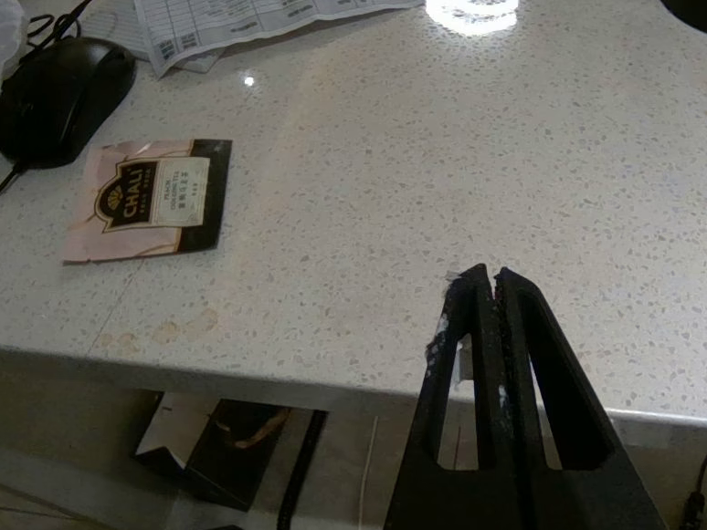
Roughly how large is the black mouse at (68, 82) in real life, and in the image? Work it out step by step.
Real size ≈ 11.0 cm
Edge pixels: (10, 158), (102, 40)
Apparent size = sqrt((102 - 10)^2 + (158 - 40)^2) = 150 px
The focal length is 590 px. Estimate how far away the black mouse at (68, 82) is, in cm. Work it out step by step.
Depth = focal length * real size / apparent size = 590 * 11.0 / 150 = 43.3 cm
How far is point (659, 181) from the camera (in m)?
0.35
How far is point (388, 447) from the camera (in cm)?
117.6
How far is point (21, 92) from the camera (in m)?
0.41
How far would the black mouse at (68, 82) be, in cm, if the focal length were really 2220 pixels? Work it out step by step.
Depth = focal length * real size / apparent size = 2220 * 11.0 / 150 = 162.8 cm
